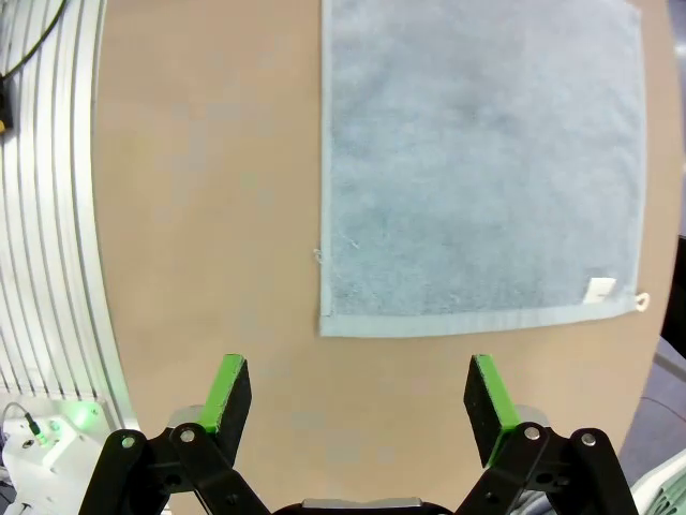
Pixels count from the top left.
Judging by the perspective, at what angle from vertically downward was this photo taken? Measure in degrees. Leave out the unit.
15
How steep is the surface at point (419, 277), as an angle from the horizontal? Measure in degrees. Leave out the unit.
0
